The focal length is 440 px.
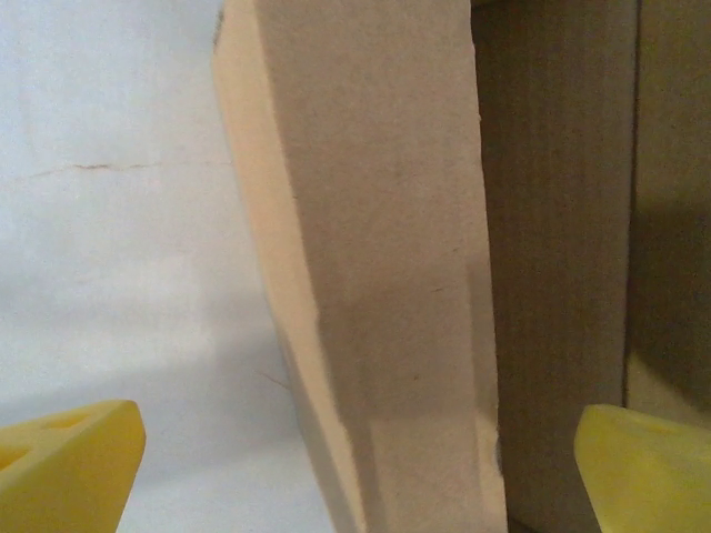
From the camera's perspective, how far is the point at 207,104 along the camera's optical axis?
8.86 inches

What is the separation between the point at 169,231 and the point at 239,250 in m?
0.039

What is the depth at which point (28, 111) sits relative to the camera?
0.192m

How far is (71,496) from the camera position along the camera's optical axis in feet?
0.237

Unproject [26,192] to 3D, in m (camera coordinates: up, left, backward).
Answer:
(0.034, 0.150, -0.198)

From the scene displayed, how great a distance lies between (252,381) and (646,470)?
0.760 ft

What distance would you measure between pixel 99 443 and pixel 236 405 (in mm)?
200

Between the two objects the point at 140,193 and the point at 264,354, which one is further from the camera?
the point at 264,354

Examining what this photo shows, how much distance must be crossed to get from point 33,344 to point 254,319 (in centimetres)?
11.0

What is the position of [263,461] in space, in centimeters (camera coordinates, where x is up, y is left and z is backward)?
(-12.9, 5.9, -28.8)

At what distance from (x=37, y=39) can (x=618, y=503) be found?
258 millimetres

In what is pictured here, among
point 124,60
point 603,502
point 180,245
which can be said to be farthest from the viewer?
point 180,245

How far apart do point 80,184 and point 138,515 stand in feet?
0.632

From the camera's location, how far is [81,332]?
221 mm

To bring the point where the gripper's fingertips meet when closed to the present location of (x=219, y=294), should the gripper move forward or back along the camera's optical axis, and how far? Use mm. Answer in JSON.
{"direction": "forward", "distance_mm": 156}

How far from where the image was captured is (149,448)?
250 mm

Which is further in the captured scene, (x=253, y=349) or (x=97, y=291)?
(x=253, y=349)

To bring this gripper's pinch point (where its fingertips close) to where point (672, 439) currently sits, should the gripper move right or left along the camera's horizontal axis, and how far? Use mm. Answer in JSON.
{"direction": "right", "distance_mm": 53}

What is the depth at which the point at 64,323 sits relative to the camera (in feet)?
0.710

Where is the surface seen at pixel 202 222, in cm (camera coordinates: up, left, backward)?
(2.4, 8.2, -23.7)

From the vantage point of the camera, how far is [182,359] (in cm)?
24.8

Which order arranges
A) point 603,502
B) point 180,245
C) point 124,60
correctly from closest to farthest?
point 603,502 → point 124,60 → point 180,245

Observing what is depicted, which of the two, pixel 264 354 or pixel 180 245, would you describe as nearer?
pixel 180 245

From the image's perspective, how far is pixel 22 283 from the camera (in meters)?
0.204

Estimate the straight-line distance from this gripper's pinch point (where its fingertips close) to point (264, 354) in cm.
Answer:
18.8

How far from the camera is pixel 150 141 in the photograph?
21.7 cm

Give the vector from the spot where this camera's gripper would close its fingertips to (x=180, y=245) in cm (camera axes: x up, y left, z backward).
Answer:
(4.5, 9.4, -14.0)
